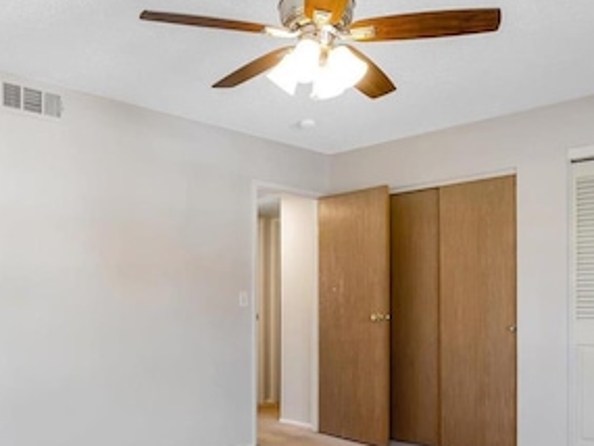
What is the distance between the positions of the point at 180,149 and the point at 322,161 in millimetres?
1521

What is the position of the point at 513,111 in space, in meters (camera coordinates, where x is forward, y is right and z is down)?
(4.29, 1.46, -0.74)

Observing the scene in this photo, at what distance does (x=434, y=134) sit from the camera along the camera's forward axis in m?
4.76

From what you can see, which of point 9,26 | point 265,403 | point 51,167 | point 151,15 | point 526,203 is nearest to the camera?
point 151,15

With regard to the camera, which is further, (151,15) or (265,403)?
(265,403)

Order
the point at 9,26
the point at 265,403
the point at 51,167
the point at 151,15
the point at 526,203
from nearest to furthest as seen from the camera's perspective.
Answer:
1. the point at 151,15
2. the point at 9,26
3. the point at 51,167
4. the point at 526,203
5. the point at 265,403

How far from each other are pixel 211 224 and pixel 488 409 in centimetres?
236

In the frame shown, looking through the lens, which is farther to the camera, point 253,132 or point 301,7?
point 253,132

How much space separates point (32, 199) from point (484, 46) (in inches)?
101

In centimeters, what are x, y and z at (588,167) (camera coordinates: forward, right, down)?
(402, 184, -34)

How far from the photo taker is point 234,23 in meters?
2.18

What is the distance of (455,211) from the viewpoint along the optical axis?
464cm

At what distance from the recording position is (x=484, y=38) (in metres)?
3.06

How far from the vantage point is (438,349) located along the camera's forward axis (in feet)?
15.3

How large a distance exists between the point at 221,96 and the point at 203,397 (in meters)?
2.04

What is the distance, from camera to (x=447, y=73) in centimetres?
352

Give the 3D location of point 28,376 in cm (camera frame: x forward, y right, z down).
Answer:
(336, -152, 87)

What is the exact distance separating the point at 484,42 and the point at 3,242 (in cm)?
273

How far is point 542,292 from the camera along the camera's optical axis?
4.12m

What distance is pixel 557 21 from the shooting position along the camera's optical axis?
2.92 metres

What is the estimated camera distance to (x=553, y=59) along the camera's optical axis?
3.36 m

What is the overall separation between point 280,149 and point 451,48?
6.75 feet

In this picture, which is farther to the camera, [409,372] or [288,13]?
[409,372]
